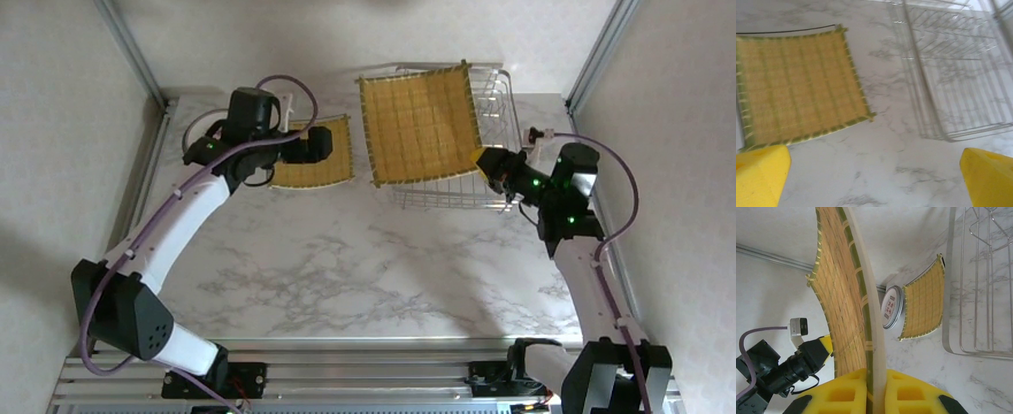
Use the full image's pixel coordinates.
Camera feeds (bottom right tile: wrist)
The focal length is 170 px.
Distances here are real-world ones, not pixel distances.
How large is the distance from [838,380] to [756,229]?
2.643ft

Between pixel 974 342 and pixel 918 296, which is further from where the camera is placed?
pixel 918 296

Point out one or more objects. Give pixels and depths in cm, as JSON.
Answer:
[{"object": "round plate", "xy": [891, 306], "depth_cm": 74.9}]

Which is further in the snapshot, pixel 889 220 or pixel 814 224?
pixel 814 224

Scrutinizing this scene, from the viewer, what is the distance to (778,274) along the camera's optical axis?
83.4 centimetres

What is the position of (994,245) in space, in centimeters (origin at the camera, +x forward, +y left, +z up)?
(36.3, -25.8, 14.2)

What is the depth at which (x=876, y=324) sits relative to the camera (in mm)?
74

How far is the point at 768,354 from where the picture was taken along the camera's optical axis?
367 mm

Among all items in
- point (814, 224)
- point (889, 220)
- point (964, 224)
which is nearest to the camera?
point (964, 224)

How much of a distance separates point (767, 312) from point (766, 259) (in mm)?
259

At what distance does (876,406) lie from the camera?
0.07m

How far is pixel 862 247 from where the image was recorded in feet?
0.28

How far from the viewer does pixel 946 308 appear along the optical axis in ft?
1.49

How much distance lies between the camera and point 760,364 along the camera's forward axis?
356mm

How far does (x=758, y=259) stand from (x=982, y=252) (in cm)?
92.0

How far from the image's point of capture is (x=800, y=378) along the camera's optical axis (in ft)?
1.21

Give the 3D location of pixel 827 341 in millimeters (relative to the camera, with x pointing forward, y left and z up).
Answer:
(341, 93, -59)

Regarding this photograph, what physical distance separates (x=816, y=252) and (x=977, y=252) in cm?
63.2
